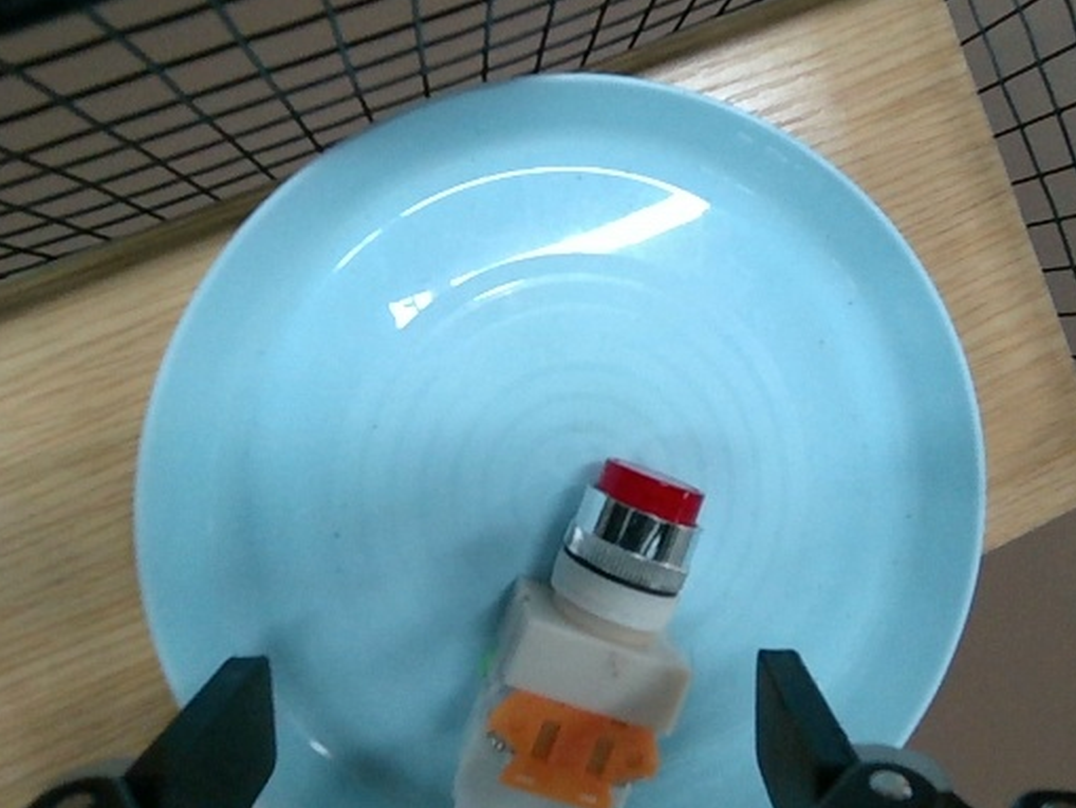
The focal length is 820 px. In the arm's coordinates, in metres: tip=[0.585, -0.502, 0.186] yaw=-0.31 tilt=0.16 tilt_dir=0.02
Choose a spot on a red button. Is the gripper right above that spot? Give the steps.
Red button: pixel (597, 660)
Spot straight below the gripper: (519, 672)
Error right in the image ≈ 0.014 m
Error up in the image ≈ 0.005 m
Image right, in the arm's axes = (cos(yaw), sin(yaw)) = (cos(-0.31), sin(-0.31)) = (0.952, -0.305)
Image up, in the arm's axes = (-sin(yaw), cos(yaw)) = (0.305, 0.952)
Move = error right × image right + error up × image up = 0.014 × (0.952, -0.305) + 0.005 × (0.305, 0.952) = (0.015, 0.000) m
Target = tip + move = (0.585, -0.502) + (0.015, 0.000) = (0.600, -0.502) m
Length of the move = √(0.015² + 0.000²) = 0.015 m
Lined up (within 0.02 m)? 0.015 < 0.02, so yes
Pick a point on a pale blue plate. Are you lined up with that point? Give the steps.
Pale blue plate: pixel (523, 311)
Spot straight below the gripper: (519, 672)
Error right in the image ≈ 0.004 m
Error up in the image ≈ 0.073 m
Image right, in the arm's axes = (cos(yaw), sin(yaw)) = (cos(-0.31), sin(-0.31)) = (0.952, -0.305)
Image up, in the arm's axes = (-sin(yaw), cos(yaw)) = (0.305, 0.952)
Move = error right × image right + error up × image up = 0.004 × (0.952, -0.305) + 0.073 × (0.305, 0.952) = (0.026, 0.068) m
Target = tip + move = (0.585, -0.502) + (0.026, 0.068) = (0.611, -0.434) m
Length of the move = √(0.026² + 0.068²) = 0.073 m
Lined up (within 0.02 m)? 0.073 ≥ 0.02, so no
